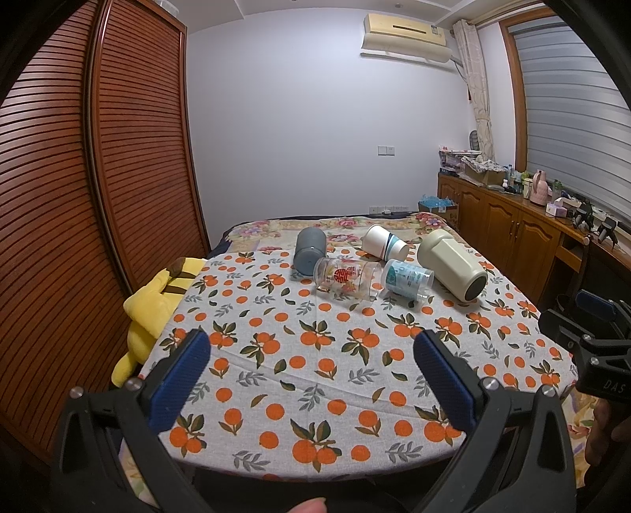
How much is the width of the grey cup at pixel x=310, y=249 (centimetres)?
roughly 6.2 cm
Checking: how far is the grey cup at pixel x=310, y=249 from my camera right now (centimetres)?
roughly 45.8 cm
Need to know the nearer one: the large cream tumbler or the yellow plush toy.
the large cream tumbler
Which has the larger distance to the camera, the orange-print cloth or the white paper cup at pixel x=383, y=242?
the white paper cup
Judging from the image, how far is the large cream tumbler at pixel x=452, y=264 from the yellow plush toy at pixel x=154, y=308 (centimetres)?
roughly 66.8 cm
